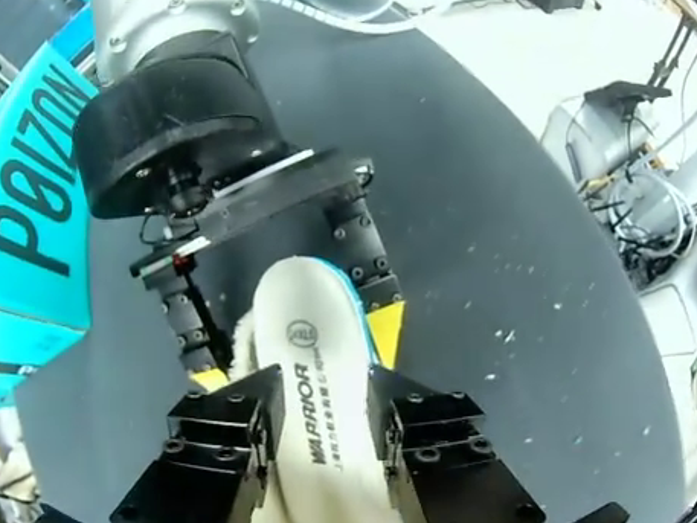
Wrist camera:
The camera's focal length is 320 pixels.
Need depth of the spot at pixel (363, 92) from the camera. Round it. That's 24 cm.
I'd like the distance from the camera to the spot at pixel (133, 356). Round it. Its depth is about 21 cm.
depth check: the spot at pixel (510, 67) beyond the spot at pixel (601, 186)? Return a boolean. True
Camera distance of the spot at pixel (170, 381)? Round it. 20 cm.
